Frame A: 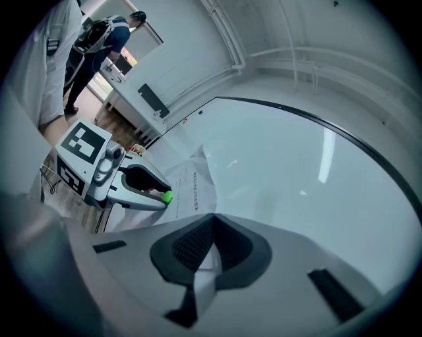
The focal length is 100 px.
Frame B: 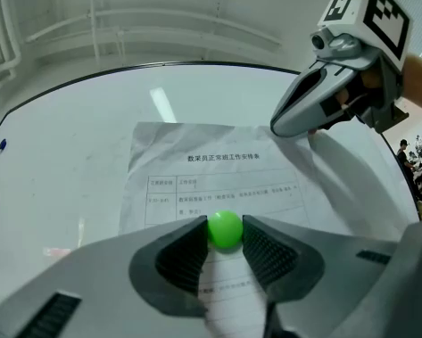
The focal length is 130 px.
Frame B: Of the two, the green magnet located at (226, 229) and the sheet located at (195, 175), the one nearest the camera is the green magnet.
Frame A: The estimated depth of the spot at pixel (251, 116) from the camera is 21.2 cm.
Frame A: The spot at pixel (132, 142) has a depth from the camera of 190.8 cm.
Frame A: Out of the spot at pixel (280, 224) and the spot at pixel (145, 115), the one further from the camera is the spot at pixel (145, 115).
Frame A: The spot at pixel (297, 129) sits 12.2 cm from the camera.
